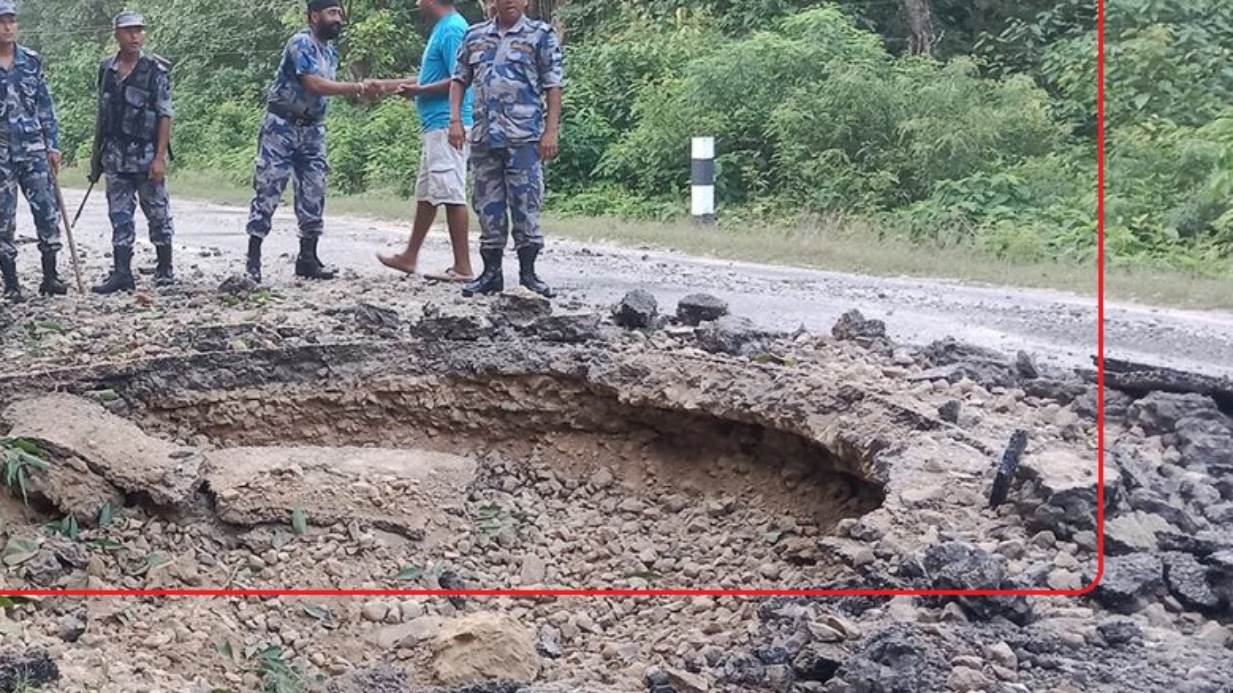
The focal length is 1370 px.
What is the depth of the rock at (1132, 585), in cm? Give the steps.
Endpoints: (1098, 582), (1163, 582)
True span ≈ 17.8 cm
Apparent span = 1163 − 1098 = 65 px
Distance from the camera = focal length × true span / apparent span = 1370 × 17.8 / 65 = 375.2 cm
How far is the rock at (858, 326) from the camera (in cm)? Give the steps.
Endpoints: (831, 329), (886, 329)
True span ≈ 25.8 cm
Apparent span = 886 − 831 = 55 px
Distance from the camera = focal length × true span / apparent span = 1370 × 25.8 / 55 = 642.7 cm
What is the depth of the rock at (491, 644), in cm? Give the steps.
Endpoints: (431, 648), (536, 648)
True span ≈ 29.3 cm
Apparent span = 536 − 431 = 105 px
Distance from the camera = focal length × true span / apparent span = 1370 × 29.3 / 105 = 382.3 cm
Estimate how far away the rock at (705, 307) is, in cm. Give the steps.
Endpoints: (676, 318), (727, 303)
True span ≈ 25.6 cm
Apparent span = √((727 − 676)² + (318 − 303)²) = 53 px
Distance from the camera = focal length × true span / apparent span = 1370 × 25.6 / 53 = 661.7 cm
